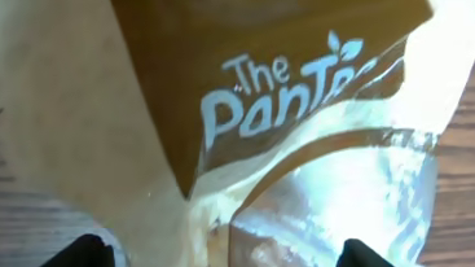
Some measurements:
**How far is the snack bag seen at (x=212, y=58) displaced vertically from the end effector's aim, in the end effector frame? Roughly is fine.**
up by 42 mm

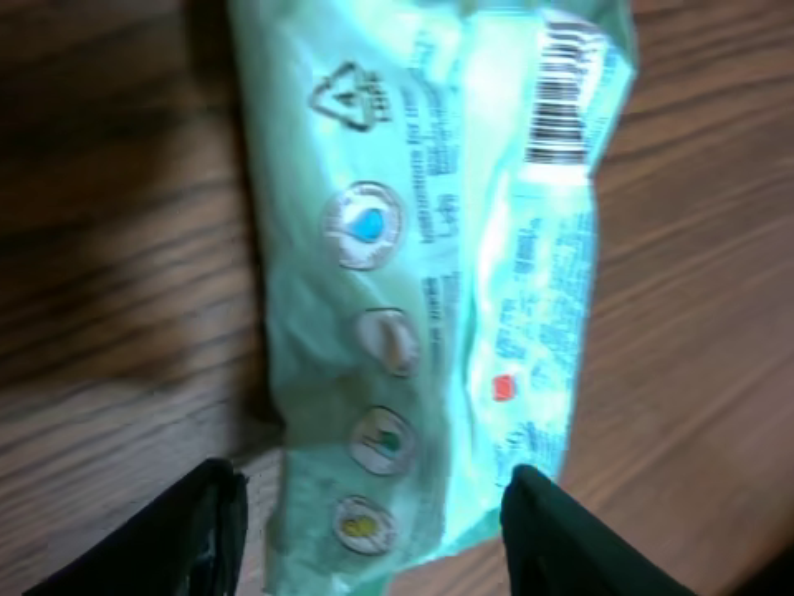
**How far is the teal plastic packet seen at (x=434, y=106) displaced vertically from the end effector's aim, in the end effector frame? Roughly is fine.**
up by 62 mm

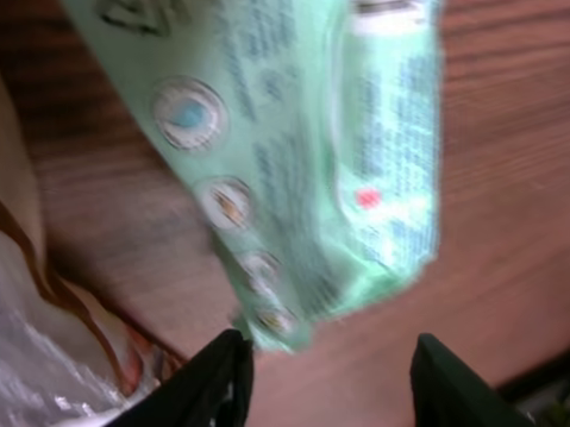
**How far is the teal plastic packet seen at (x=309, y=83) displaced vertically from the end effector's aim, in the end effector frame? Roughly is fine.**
up by 61 mm

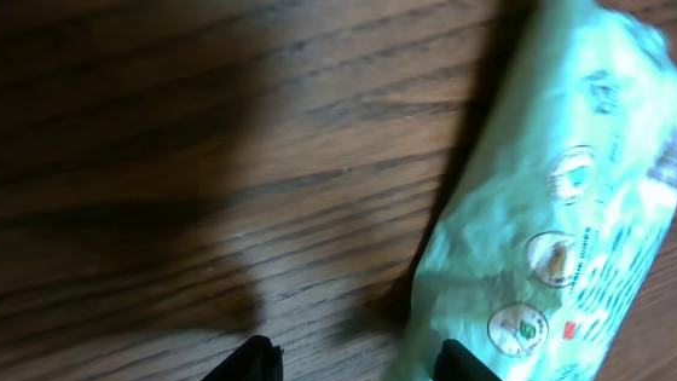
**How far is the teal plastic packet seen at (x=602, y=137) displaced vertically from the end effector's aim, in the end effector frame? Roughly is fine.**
up by 49 mm

